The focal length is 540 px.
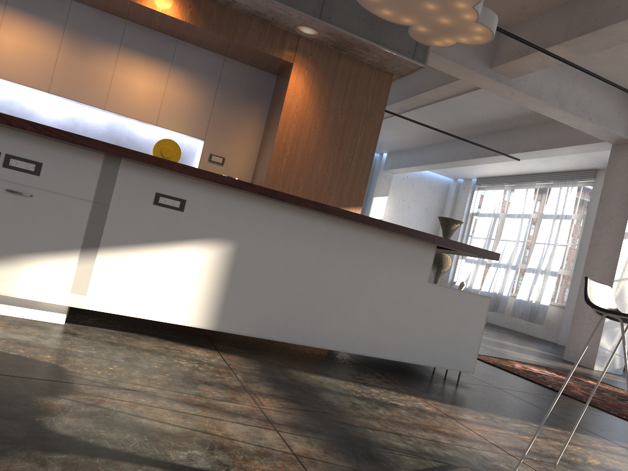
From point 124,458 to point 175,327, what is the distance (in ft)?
6.70

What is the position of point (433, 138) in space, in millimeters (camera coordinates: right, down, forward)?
(2272, -2549, 12762)

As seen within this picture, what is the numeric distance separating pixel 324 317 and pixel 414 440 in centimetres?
120

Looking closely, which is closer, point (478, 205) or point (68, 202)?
point (68, 202)

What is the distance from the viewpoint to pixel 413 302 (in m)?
3.58

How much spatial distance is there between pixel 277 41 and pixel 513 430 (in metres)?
4.08

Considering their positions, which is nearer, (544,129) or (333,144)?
(333,144)

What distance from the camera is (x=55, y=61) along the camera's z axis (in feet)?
16.4

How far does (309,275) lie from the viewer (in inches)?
129

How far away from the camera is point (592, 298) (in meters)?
2.20

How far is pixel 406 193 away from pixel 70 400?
1517 cm

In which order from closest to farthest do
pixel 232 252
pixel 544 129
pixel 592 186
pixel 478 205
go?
pixel 232 252
pixel 544 129
pixel 592 186
pixel 478 205

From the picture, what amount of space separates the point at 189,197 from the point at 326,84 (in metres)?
2.91

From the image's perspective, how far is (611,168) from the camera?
8229 mm

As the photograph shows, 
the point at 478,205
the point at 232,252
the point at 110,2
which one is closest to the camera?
the point at 232,252

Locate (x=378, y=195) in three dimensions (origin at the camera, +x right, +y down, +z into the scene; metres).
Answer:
(1.20, -1.51, 15.73)

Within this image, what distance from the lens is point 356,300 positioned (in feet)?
11.2

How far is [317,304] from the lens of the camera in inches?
131

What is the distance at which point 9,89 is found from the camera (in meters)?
5.09

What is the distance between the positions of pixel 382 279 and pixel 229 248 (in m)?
1.01

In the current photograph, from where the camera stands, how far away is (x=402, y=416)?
8.61 feet

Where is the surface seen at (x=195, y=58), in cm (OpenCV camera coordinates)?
(-143, -191, 548)

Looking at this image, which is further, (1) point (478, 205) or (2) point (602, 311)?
(1) point (478, 205)
